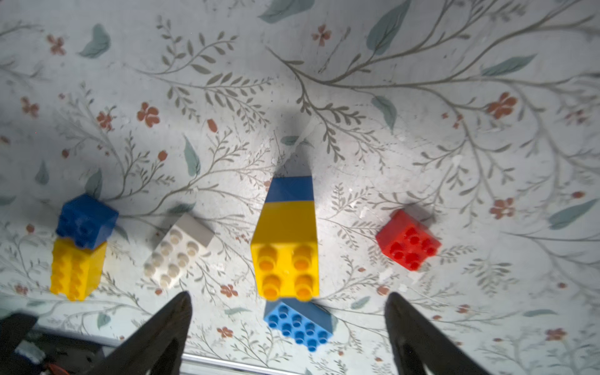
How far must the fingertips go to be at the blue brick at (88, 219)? approx. 186 mm
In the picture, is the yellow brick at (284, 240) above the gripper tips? yes
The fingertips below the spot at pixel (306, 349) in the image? no
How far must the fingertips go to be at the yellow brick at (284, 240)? approx. 26 mm
